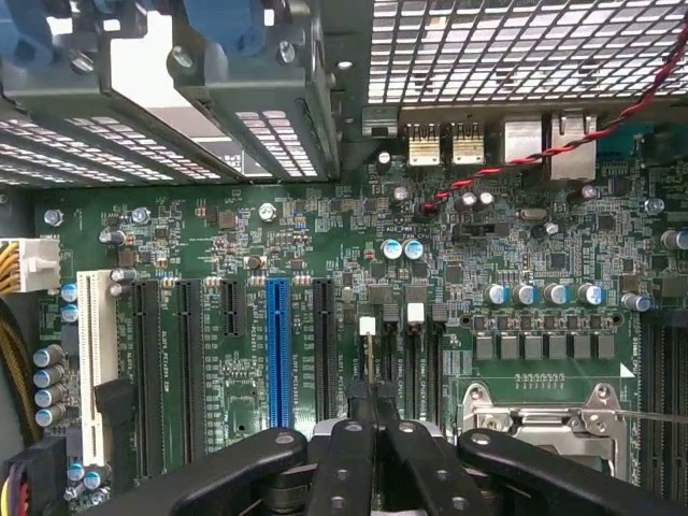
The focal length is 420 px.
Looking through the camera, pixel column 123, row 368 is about 195 mm away.
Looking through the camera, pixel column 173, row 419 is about 195 mm away.
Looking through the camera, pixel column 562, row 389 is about 188 mm away.
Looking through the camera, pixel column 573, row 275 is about 186 mm away.
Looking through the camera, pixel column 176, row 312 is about 194 mm away.
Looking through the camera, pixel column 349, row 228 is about 190 mm away.
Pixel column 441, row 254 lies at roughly 189 mm from the camera.
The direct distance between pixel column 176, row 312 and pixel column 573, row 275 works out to 179 mm.
